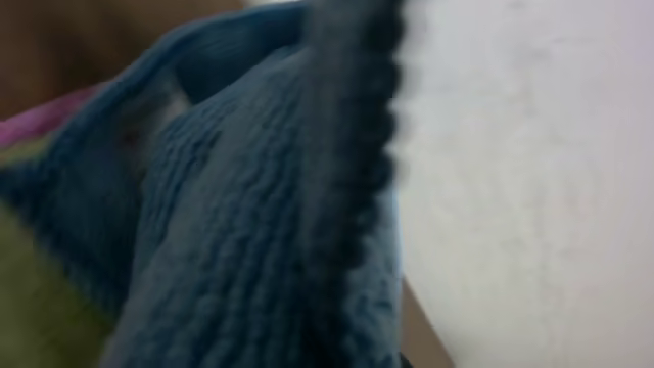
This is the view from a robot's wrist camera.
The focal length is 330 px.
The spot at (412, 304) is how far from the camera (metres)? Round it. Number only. 0.43
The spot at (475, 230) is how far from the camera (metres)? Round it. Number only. 0.33
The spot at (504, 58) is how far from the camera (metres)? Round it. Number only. 0.22
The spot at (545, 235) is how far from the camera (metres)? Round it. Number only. 0.31
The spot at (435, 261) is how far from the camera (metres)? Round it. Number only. 0.39
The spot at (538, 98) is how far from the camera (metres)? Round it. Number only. 0.23
